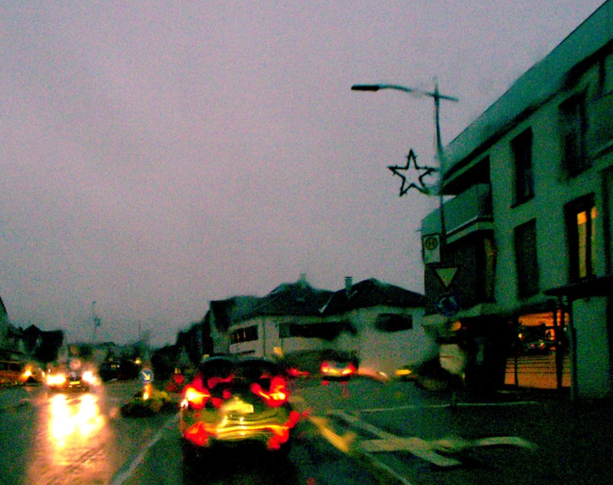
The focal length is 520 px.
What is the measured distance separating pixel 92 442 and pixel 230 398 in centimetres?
361

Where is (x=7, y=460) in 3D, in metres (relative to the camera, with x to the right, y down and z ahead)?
(-4.55, 3.19, 6.89)

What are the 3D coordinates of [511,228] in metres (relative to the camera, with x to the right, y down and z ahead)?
(7.03, -0.28, 20.74)

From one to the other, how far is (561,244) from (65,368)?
24.8 meters

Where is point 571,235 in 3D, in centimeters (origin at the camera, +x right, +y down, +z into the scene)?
(774, 1, 1792)

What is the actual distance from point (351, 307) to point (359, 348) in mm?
4511

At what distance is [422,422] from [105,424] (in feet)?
24.2

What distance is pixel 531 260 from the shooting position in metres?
19.6

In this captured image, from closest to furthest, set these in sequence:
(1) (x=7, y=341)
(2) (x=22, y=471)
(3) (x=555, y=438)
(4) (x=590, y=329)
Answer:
(2) (x=22, y=471), (3) (x=555, y=438), (4) (x=590, y=329), (1) (x=7, y=341)

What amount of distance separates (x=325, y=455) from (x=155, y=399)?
809 cm

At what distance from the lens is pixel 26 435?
367 inches

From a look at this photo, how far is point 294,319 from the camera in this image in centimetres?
6060

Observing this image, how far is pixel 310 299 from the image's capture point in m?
65.0

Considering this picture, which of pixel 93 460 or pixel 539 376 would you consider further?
pixel 539 376

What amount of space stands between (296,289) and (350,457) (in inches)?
2331

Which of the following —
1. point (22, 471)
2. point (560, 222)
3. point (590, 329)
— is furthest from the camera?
point (560, 222)

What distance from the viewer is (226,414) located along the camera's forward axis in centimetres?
739

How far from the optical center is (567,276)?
17702mm

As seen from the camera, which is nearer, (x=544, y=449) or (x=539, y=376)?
(x=544, y=449)

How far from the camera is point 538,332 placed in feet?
62.1

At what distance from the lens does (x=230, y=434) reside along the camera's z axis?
7.24 meters

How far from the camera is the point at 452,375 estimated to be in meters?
23.9
